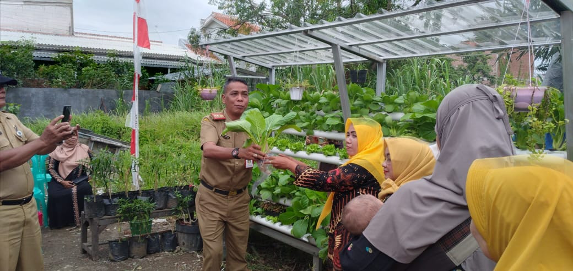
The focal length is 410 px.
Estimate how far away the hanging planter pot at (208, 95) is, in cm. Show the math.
Edge pixels: (199, 94), (217, 94)
True size: about 23.6 cm
Size in pixels = 217 - 199 = 18 px
Distance from the camera = focal length * true size / size in pixels = 410 * 23.6 / 18 = 537.6 cm
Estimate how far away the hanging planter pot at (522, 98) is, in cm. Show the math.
Edge pixels: (503, 89), (547, 88)
True size: about 25.0 cm
Size in pixels = sqrt((547 - 503)^2 + (89 - 88)^2) = 44 px
Distance from the camera = focal length * true size / size in pixels = 410 * 25.0 / 44 = 233.0 cm
